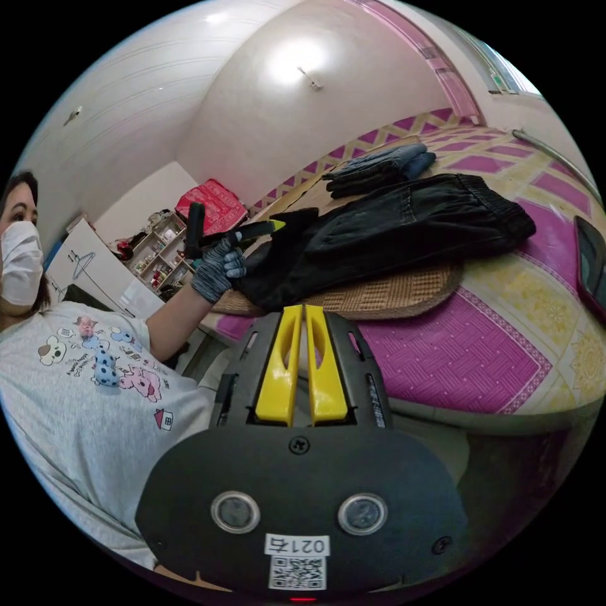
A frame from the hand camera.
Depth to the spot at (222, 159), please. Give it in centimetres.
About 223.7 centimetres.
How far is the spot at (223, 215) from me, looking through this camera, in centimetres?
About 282.9 centimetres.
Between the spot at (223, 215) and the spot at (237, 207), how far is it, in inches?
About 12.3 inches.
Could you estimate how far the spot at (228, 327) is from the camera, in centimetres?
About 47.2 centimetres.
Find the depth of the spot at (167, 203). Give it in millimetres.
About 2459 millimetres.
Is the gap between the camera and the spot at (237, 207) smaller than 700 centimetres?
Yep.
